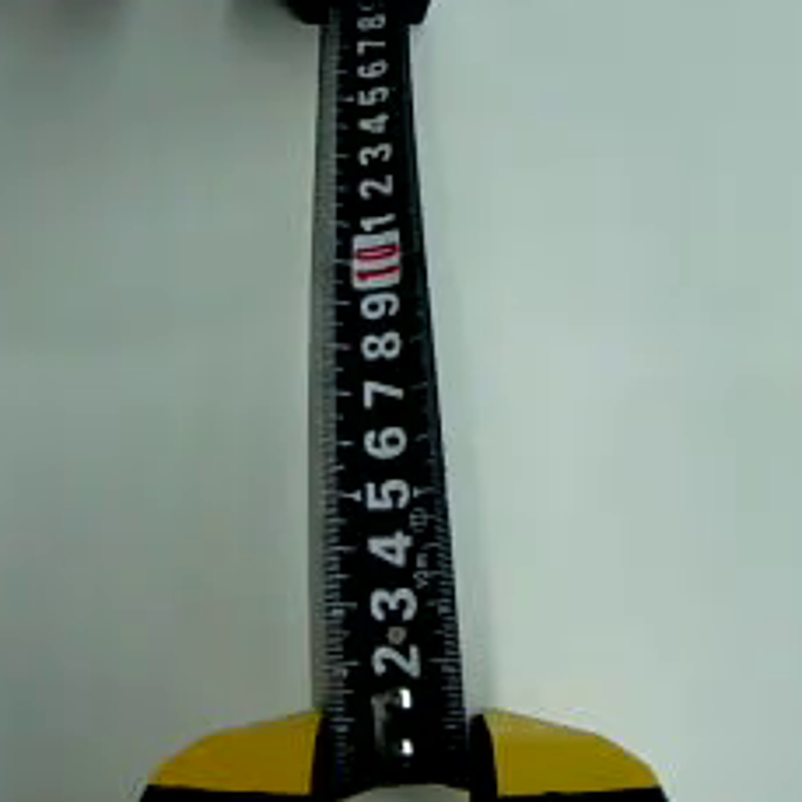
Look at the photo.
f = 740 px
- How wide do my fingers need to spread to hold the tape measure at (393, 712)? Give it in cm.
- That'd be about 2.3 cm.
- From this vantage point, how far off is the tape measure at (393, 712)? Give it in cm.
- Its depth is about 11.2 cm.
